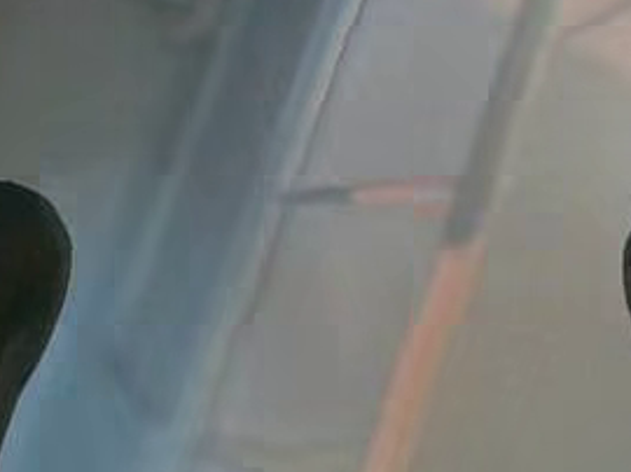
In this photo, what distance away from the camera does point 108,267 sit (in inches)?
14.52

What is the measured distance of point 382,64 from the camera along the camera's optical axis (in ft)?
0.78

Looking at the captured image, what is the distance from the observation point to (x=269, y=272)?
239mm

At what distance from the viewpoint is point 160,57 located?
374 mm

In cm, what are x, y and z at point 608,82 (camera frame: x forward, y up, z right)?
(24.4, 3.9, 7.5)

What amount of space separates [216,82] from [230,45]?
0.02 meters

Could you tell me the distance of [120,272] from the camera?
1.216 ft

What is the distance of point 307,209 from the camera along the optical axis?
0.777 feet

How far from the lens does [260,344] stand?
0.24m

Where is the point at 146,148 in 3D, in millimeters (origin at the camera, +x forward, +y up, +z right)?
(373, 35, -67)

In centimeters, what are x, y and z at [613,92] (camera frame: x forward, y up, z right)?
(24.4, 3.7, 7.6)

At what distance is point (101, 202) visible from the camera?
369mm

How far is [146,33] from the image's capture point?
1.219 feet
